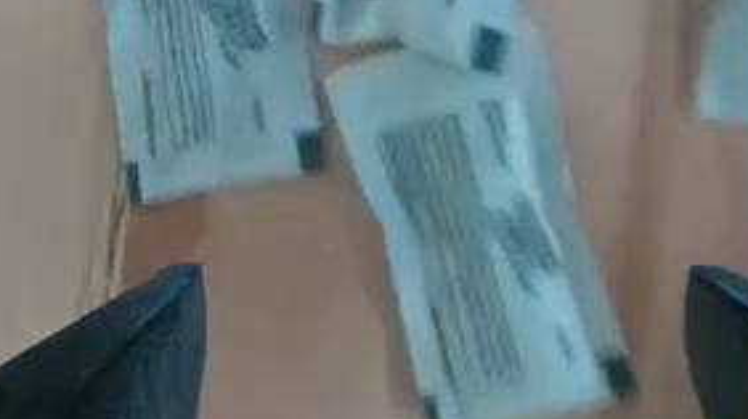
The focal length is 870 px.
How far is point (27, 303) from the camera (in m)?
0.150
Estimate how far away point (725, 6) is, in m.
0.135
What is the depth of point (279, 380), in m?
0.144
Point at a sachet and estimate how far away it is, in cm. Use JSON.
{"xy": [481, 245], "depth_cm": 13.9}
